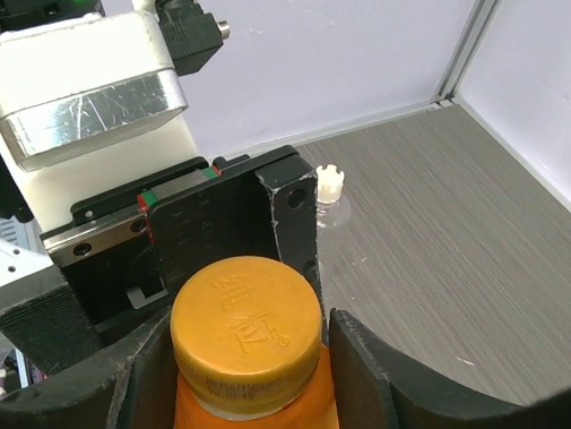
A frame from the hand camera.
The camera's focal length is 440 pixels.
Taken left-right from the claw, the cream-white cap @ 329,176 is located 67 mm to the right.
Along where the gripper points, the separation between its tips and the cream-white cap @ 329,176 is 280 mm.
Distance from the claw tips to the bottle @ 257,423 is estimated at 37 mm.
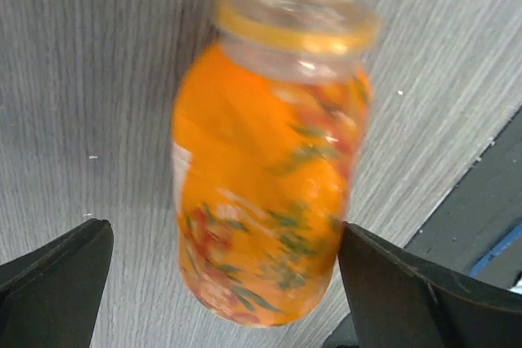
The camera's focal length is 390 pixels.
Taken left-right from the claw, the bottle @ 272,105 is located 14 mm to the right.
